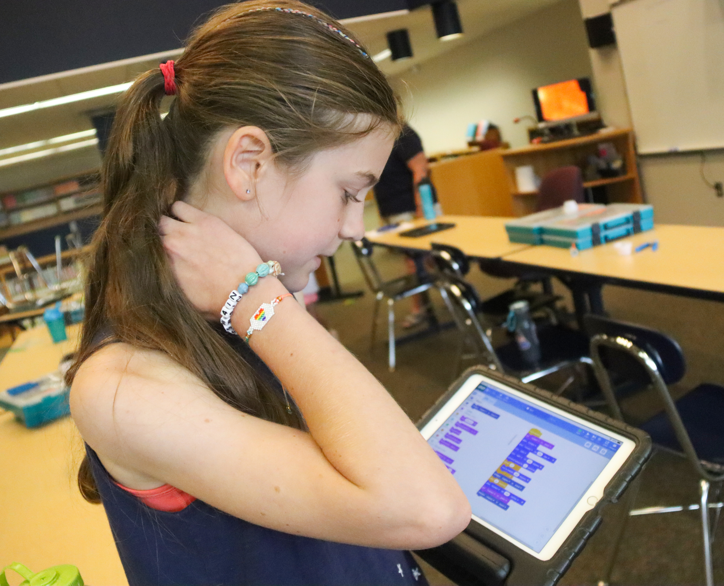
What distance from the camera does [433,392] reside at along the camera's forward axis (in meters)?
3.37

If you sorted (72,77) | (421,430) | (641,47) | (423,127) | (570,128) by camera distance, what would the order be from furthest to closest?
1. (423,127)
2. (570,128)
3. (641,47)
4. (72,77)
5. (421,430)

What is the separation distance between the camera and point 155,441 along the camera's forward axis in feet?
1.89

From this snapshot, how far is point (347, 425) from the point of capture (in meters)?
0.57

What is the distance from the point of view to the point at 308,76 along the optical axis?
2.20 feet

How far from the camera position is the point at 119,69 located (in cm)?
329

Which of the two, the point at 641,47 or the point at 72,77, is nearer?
the point at 72,77

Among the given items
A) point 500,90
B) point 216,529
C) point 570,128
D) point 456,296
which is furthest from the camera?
point 500,90

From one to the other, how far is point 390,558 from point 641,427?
1.39 m

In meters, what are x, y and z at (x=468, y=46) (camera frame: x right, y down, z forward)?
(1.72, -3.95, 9.62)

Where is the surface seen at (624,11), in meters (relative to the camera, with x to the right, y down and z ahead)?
(2.06, -2.21, 4.69)

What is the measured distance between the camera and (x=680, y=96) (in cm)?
443

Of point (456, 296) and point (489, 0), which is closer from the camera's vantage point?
point (456, 296)

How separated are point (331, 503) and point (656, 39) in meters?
4.95

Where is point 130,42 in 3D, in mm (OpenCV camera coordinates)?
(-1132, -1226, 2934)

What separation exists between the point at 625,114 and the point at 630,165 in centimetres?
44

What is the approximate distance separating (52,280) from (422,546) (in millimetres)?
4218

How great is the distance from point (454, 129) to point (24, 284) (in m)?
8.32

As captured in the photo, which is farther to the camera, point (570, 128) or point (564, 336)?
point (570, 128)

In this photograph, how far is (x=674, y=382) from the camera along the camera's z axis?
167 cm

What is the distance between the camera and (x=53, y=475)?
57.1 inches

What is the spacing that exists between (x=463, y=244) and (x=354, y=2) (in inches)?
59.9

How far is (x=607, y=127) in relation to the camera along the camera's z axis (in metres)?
5.45
